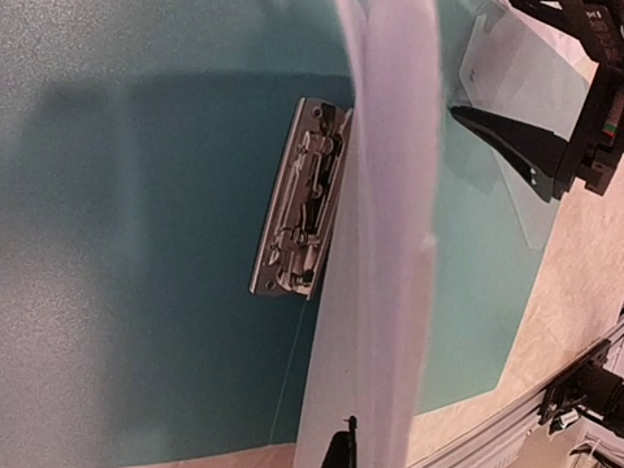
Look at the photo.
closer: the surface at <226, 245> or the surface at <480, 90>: The surface at <226, 245>
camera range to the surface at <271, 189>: 21.6 cm
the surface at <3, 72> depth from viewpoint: 13.7 cm
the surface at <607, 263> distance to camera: 50.7 cm
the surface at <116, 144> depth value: 17.1 cm
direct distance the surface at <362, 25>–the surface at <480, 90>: 10.4 cm
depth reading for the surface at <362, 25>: 21.2 cm
